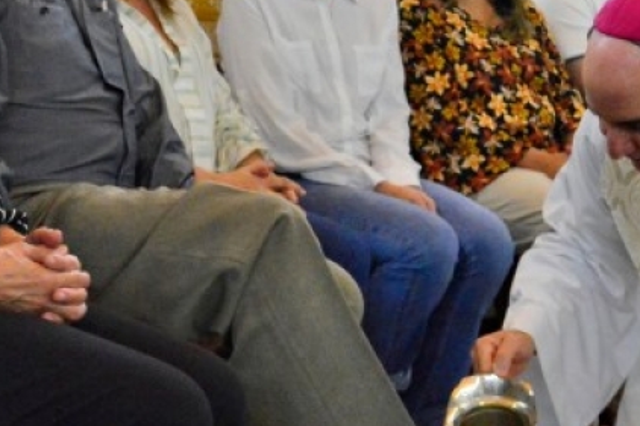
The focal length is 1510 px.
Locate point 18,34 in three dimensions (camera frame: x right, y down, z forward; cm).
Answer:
(-48, -28, 242)

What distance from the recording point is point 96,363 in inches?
67.5

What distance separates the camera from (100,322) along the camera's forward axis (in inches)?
80.3

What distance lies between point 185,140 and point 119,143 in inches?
24.1

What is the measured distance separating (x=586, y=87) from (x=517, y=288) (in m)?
0.49

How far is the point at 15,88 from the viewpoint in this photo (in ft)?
7.97

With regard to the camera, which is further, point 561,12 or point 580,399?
point 561,12

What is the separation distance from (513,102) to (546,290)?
1.26 meters

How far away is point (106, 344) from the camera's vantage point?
1.76 meters

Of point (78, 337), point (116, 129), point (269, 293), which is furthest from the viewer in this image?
point (116, 129)

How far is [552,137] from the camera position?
3970 mm

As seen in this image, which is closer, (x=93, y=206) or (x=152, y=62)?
(x=93, y=206)

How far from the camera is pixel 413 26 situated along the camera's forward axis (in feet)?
12.7

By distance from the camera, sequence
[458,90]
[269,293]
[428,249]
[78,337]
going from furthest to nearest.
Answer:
[458,90]
[428,249]
[269,293]
[78,337]

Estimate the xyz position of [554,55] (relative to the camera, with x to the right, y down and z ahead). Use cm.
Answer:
(63, -43, 406)

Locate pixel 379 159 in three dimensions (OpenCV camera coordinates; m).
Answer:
(0.14, -0.13, 3.56)

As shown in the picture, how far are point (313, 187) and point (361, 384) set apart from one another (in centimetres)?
130

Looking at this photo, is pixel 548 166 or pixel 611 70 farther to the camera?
pixel 548 166

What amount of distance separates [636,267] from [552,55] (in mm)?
1546

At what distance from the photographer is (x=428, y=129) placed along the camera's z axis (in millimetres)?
3809

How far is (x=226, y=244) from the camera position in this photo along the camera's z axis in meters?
2.11

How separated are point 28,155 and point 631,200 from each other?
3.28 feet

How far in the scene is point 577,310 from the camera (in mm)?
2685
